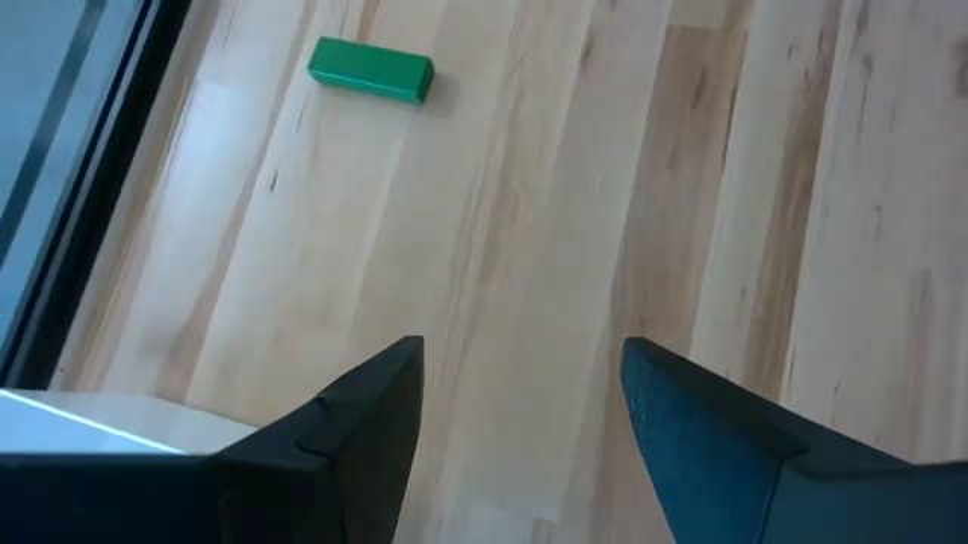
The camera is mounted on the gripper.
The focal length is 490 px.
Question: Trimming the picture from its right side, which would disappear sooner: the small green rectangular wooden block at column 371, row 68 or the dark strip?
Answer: the small green rectangular wooden block

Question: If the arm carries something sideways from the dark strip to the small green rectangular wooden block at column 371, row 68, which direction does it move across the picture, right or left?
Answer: right

